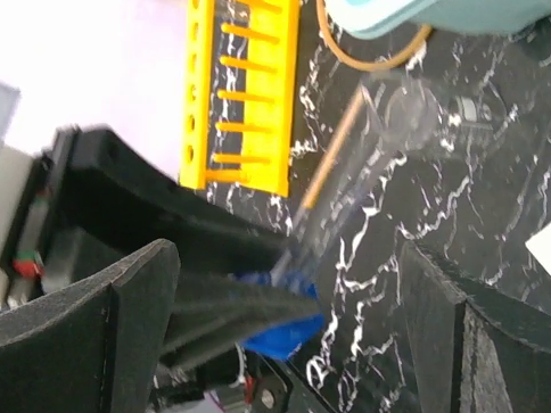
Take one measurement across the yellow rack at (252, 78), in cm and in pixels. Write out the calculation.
Physical span ≈ 11.4 cm
Endpoints: (185, 74), (294, 82)
Span in pixels = √((294 − 185)² + (82 − 74)²) = 109 px
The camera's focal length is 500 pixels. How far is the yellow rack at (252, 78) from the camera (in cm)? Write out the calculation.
Depth = focal length × physical span ÷ span in pixels = 500 × 11.4 ÷ 109 = 52.3 cm
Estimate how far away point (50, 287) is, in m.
0.163
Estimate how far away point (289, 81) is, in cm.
52.7
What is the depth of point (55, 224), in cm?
17.6
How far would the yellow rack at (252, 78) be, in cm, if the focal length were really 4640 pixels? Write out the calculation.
Depth = focal length × physical span ÷ span in pixels = 4640 × 11.4 ÷ 109 = 485.3 cm
